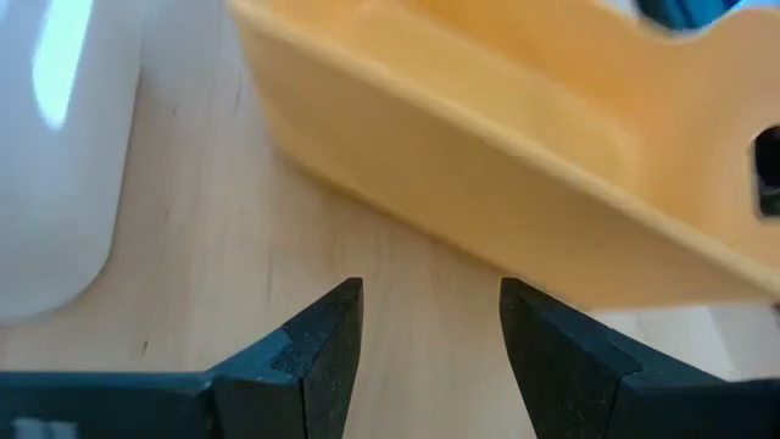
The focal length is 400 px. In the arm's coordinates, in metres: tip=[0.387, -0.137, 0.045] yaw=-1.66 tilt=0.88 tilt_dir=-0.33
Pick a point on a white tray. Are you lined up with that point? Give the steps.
White tray: at (54, 134)
Spot straight below the gripper: (387, 330)
Offset right in the image ≈ -0.127 m
Offset up in the image ≈ 0.061 m
Image right, in the arm's axes = (cos(yaw), sin(yaw)) = (cos(-1.66), sin(-1.66)) = (-0.089, -0.996)
Image up, in the arm's axes = (-sin(yaw), cos(yaw)) = (0.996, -0.089)
Move = offset right × image right + offset up × image up = -0.127 × (-0.089, -0.996) + 0.061 × (0.996, -0.089) = (0.072, 0.121) m
New position = tip + move = (0.387, -0.137) + (0.072, 0.121) = (0.459, -0.016) m
Distance to move = √(0.072² + 0.121²) = 0.141 m
Lined up (within 0.02 m)? 0.141 ≥ 0.02, so no
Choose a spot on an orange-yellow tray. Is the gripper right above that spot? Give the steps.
Orange-yellow tray: at (511, 159)
Spot straight below the gripper: (387, 330)
Offset right in the image ≈ 0.008 m
Offset up in the image ≈ 0.022 m
Image right, in the arm's axes = (cos(yaw), sin(yaw)) = (cos(-1.66), sin(-1.66)) = (-0.089, -0.996)
Image up, in the arm's axes = (-sin(yaw), cos(yaw)) = (0.996, -0.089)
Move = offset right × image right + offset up × image up = 0.008 × (-0.089, -0.996) + 0.022 × (0.996, -0.089) = (0.021, -0.010) m
New position = tip + move = (0.387, -0.137) + (0.021, -0.010) = (0.408, -0.147) m
Distance to move = √(0.021² + (-0.010)²) = 0.023 m
Lined up (within 0.02 m)? 0.023 ≥ 0.02, so no
